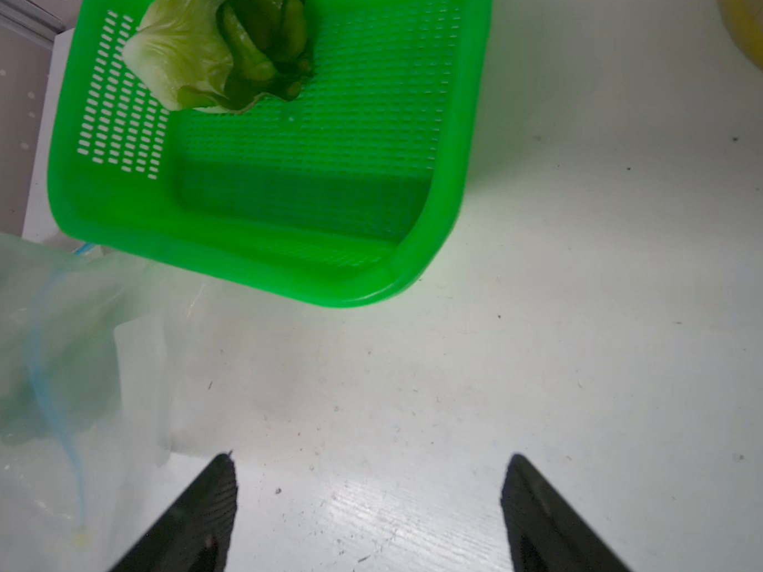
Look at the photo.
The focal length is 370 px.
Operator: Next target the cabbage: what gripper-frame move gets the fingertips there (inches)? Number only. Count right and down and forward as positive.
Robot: (-4.1, -3.7, 9.0)
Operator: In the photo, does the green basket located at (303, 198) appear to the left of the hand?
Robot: yes
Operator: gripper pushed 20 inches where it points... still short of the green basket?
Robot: no
